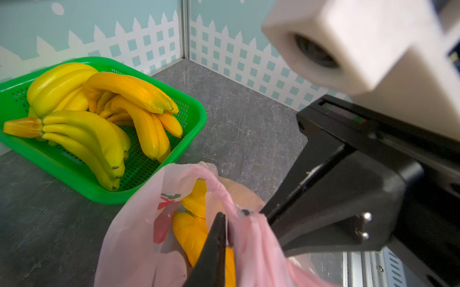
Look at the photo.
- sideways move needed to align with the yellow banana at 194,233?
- left 59 mm
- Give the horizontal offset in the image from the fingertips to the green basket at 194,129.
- left 79 mm
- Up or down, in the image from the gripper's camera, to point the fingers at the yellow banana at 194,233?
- down
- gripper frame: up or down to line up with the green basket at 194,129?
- down
